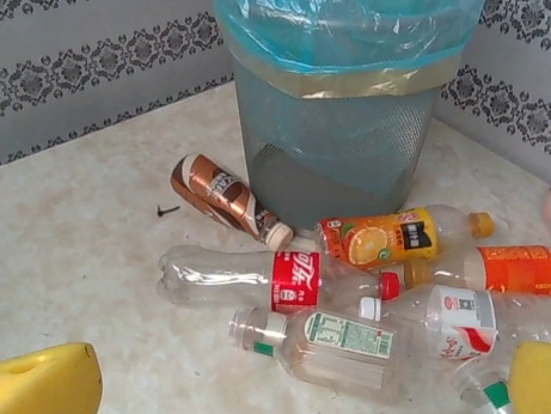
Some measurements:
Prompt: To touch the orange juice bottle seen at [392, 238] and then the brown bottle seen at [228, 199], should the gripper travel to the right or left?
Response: left

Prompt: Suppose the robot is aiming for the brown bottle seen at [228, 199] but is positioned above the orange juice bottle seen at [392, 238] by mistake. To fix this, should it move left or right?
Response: left

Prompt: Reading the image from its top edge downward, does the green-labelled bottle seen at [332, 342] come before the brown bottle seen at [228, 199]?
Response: no

